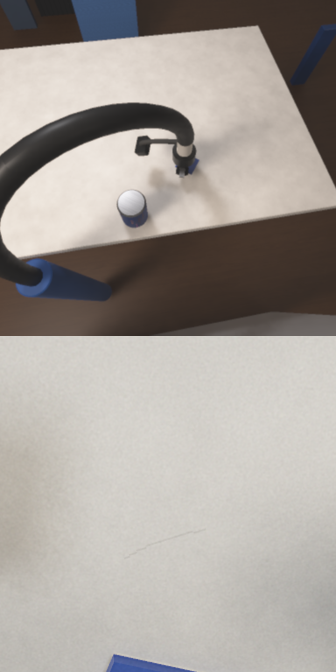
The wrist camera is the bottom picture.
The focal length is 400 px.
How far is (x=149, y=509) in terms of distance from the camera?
0.344 ft

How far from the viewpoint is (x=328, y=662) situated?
13.6cm

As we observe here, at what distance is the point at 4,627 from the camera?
0.111 metres

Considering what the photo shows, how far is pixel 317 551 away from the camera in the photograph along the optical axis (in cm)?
11.8
